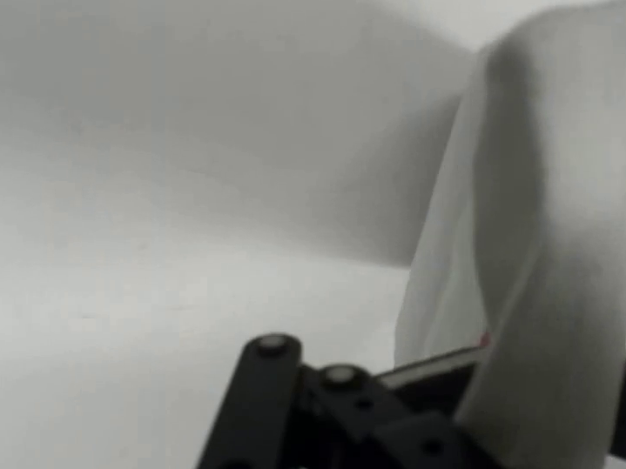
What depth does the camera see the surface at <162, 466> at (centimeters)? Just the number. 42.5
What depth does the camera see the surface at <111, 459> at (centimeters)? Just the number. 41.0
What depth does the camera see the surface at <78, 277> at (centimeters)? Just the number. 36.0
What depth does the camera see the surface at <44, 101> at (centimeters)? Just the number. 32.3
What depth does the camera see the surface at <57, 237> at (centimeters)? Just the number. 34.9
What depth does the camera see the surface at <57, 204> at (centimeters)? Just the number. 34.3
